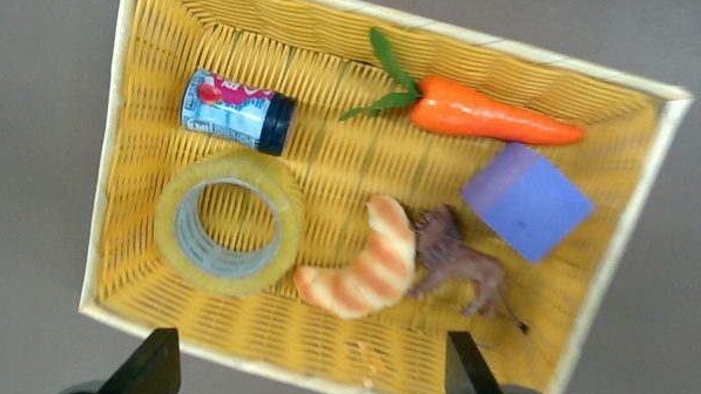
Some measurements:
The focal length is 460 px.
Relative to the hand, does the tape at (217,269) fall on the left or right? left
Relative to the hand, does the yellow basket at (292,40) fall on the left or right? left
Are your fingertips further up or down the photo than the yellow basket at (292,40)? down
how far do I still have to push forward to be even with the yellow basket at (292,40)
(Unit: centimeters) 20 cm
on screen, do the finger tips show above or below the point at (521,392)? above
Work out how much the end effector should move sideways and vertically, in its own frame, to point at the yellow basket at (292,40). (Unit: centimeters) left: 3 cm and up: 14 cm
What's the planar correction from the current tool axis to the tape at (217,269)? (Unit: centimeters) left: 9 cm and down: 4 cm
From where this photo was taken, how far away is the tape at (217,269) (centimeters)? 36 cm
